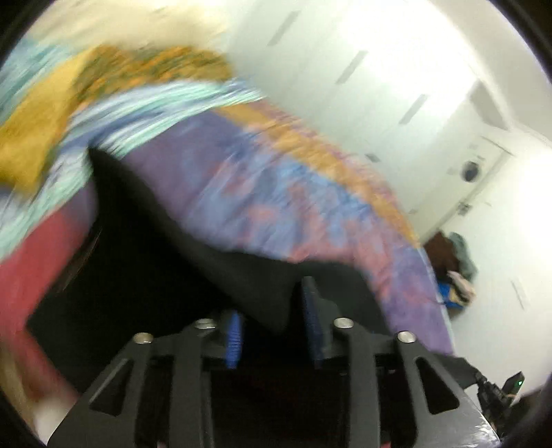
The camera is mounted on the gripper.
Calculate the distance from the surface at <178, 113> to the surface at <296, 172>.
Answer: approx. 44.2 centimetres
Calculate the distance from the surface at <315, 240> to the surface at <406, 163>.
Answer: approx. 225.3 centimetres
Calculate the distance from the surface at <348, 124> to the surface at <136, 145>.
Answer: approx. 212.1 centimetres
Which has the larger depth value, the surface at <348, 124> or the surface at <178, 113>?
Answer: the surface at <348, 124>
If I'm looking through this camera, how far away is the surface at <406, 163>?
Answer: approx. 206.1 centimetres
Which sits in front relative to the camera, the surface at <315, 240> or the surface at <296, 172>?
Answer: the surface at <315, 240>
